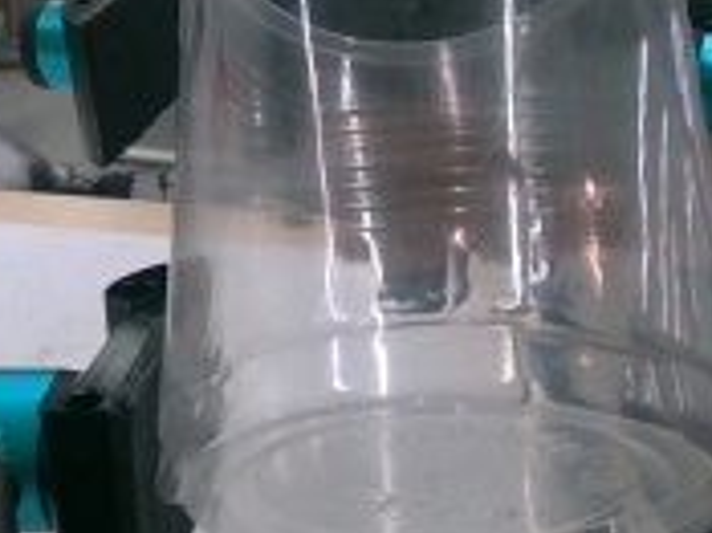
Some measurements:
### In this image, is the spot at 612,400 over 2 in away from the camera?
yes

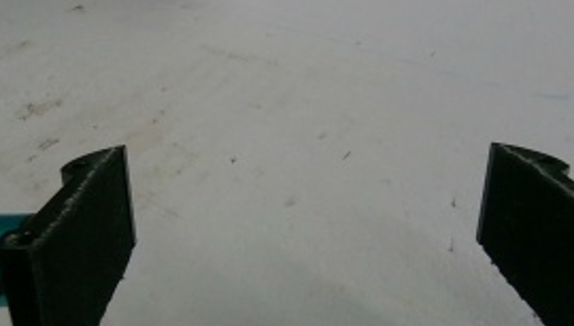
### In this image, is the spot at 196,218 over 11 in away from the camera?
no

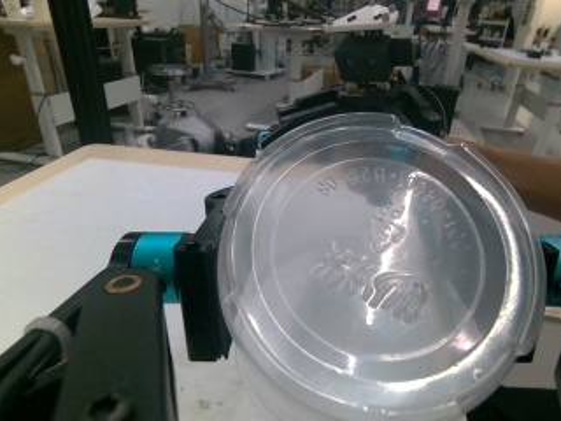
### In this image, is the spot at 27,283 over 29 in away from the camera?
no

